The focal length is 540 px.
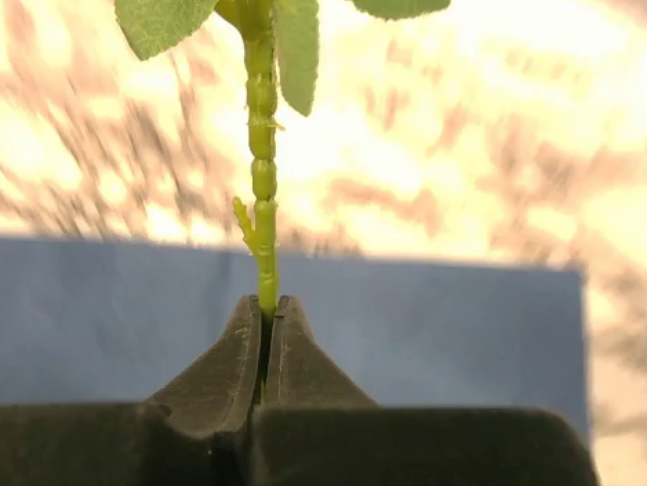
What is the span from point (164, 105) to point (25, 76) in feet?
0.44

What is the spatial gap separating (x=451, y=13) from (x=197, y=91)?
23.4 cm

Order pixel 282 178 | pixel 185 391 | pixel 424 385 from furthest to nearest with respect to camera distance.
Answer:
pixel 282 178, pixel 424 385, pixel 185 391

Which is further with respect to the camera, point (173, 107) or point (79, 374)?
point (173, 107)

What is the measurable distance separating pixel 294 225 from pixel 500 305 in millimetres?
172

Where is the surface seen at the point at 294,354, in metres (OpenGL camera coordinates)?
(-0.005, -0.020, -0.099)

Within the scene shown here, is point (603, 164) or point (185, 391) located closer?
point (185, 391)

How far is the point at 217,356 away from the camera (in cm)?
9.8

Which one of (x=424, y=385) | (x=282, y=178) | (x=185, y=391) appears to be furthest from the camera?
(x=282, y=178)

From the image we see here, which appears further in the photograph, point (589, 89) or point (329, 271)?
point (589, 89)

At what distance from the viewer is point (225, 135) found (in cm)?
45.7

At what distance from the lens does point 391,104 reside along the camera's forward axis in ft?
1.52

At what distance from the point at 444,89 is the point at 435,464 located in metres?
0.47

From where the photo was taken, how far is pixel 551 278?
43.1 centimetres

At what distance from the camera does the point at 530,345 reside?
0.42 meters

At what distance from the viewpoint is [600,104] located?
46.1 cm

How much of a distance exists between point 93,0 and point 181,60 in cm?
10.9

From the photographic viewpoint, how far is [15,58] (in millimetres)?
474

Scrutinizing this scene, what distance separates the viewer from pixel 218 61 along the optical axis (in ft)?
1.55

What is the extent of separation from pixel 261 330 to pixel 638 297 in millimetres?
405

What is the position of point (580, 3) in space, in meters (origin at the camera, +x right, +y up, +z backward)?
(0.219, 0.205, -0.469)

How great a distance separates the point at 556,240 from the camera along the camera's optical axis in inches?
17.23

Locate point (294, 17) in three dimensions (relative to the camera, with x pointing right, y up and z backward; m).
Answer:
(-0.005, 0.039, -0.093)
